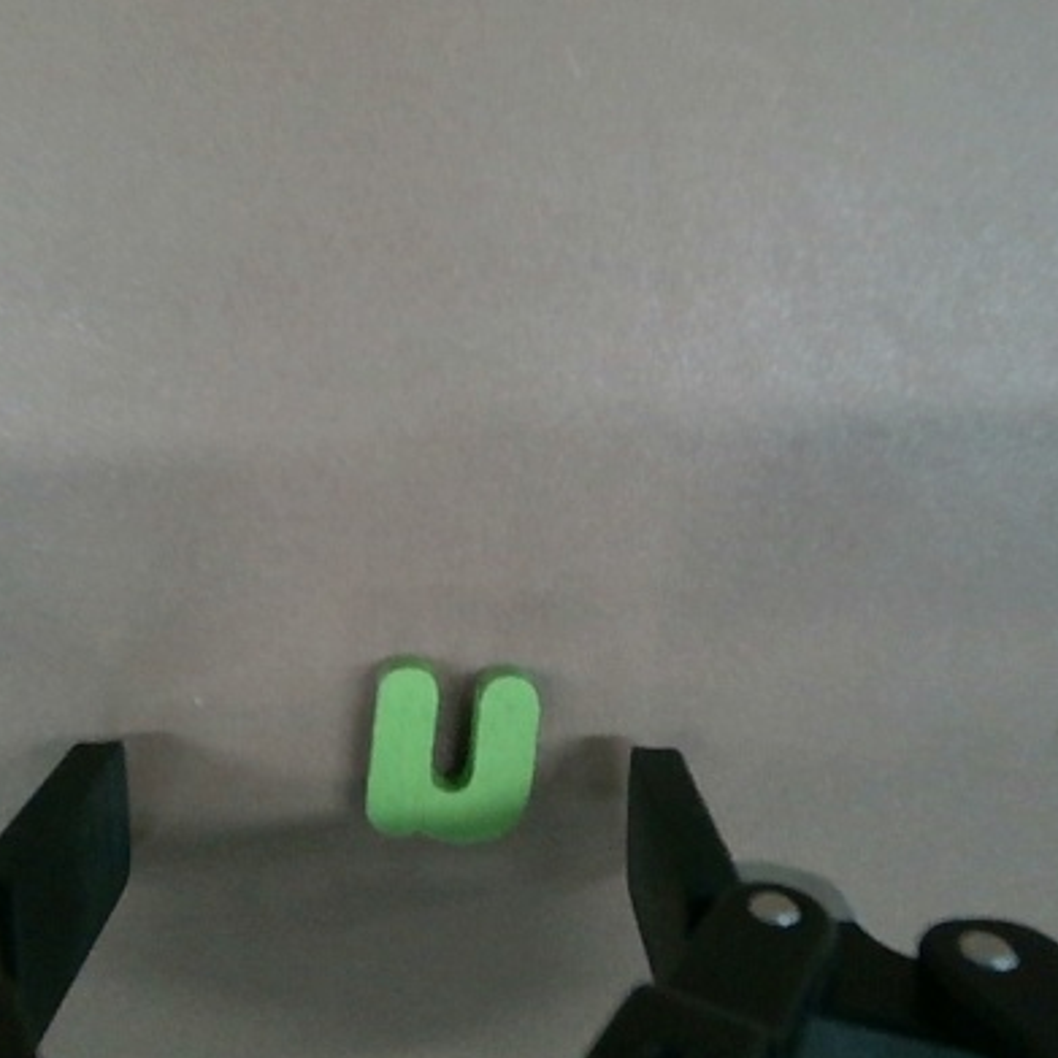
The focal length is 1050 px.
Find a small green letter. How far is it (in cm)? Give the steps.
Position in the image: (477, 807)
Opposite edges: (371, 744), (535, 762)
Span in pixels = √((535 − 371)² + (762 − 744)²) = 165 px
Real span ≈ 2.3 cm
Distance from the camera = focal length × real span / span in pixels = 1050 × 2.3 / 165 = 14.6 cm
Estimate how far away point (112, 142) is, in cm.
15.3
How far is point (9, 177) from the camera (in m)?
0.153
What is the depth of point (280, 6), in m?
0.155
